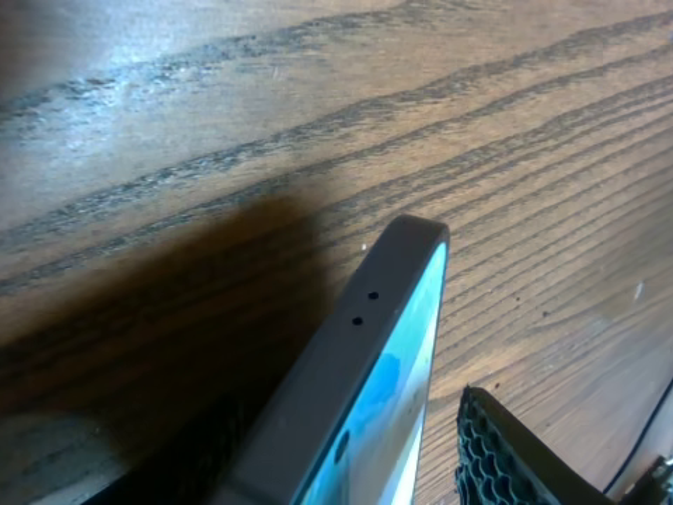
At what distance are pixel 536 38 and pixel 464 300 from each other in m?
0.072

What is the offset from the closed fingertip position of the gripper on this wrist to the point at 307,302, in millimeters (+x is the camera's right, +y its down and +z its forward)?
(-5, -23, 3)

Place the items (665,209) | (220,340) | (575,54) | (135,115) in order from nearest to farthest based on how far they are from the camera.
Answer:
(135,115) → (220,340) → (575,54) → (665,209)

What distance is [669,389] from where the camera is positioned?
1.304 feet

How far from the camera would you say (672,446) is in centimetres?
59.9

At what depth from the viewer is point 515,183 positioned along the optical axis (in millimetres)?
128

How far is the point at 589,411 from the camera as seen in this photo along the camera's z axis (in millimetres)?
277

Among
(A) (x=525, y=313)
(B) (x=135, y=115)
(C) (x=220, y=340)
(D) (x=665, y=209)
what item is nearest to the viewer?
(B) (x=135, y=115)

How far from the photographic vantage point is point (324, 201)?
9.0cm

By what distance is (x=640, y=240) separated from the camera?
0.208 meters

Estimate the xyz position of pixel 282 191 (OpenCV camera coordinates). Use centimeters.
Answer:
(-1.0, -1.1, 8.3)

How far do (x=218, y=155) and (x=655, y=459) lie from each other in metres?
0.699

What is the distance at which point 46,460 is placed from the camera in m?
0.076

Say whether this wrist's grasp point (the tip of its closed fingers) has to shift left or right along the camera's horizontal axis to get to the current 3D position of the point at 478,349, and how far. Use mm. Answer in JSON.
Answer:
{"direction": "right", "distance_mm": 50}

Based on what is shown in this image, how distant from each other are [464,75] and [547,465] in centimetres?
7.8

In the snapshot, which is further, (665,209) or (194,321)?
(665,209)

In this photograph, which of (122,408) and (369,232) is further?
(369,232)

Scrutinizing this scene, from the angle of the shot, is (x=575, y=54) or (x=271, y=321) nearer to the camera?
(x=271, y=321)

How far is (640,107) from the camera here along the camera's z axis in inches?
6.12

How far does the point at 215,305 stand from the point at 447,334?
80 mm

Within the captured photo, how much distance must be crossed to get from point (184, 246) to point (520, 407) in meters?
0.180

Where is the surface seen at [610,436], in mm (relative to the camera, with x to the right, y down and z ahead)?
(208, 140, 343)

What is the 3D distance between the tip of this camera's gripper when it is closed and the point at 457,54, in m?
0.080

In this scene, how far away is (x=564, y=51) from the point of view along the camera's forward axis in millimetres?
118

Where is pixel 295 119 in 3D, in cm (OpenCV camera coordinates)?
(-0.7, -2.3, 7.9)

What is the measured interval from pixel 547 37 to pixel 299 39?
0.071 metres

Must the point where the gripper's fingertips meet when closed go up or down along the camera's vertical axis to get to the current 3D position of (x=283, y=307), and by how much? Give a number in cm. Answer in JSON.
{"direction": "up", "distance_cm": 2.2}
